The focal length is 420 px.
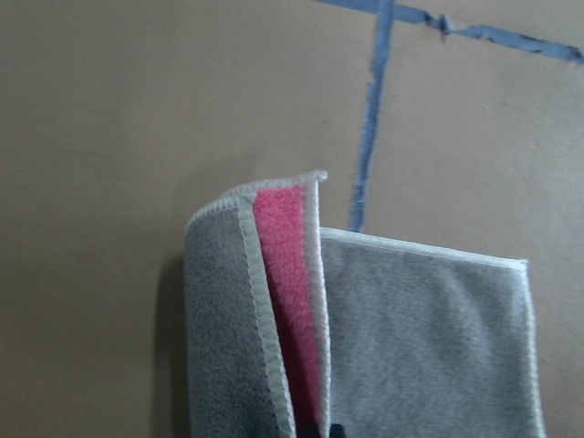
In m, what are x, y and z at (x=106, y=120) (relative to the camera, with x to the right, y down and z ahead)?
(-0.095, -0.051, 0.217)

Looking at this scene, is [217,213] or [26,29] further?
[26,29]

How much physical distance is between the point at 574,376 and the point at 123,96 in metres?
0.290

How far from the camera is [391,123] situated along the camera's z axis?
0.791 ft

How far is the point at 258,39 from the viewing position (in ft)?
0.773

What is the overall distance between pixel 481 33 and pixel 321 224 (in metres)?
0.156

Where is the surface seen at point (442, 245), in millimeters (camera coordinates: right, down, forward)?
(83, 14, 235)

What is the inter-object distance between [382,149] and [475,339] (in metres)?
0.115

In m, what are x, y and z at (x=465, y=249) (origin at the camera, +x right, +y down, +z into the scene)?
(0.097, 0.016, 0.237)

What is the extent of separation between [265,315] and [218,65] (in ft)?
0.466

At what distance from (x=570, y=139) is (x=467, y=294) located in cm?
12.0

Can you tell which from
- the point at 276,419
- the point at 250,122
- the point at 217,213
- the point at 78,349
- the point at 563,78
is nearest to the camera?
the point at 276,419

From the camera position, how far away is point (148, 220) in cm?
21.2

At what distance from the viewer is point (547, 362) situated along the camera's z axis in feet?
0.773

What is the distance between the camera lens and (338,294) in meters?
0.218

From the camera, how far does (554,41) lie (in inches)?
10.45

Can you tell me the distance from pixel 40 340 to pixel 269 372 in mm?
116

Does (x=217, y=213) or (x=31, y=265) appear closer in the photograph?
(x=217, y=213)

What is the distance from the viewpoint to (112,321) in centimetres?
20.3

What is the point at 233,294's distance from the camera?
0.166 metres

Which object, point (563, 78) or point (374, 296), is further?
point (563, 78)

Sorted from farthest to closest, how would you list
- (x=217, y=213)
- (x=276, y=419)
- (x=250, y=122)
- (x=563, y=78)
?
(x=563, y=78), (x=250, y=122), (x=217, y=213), (x=276, y=419)

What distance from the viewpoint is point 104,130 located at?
0.216 m
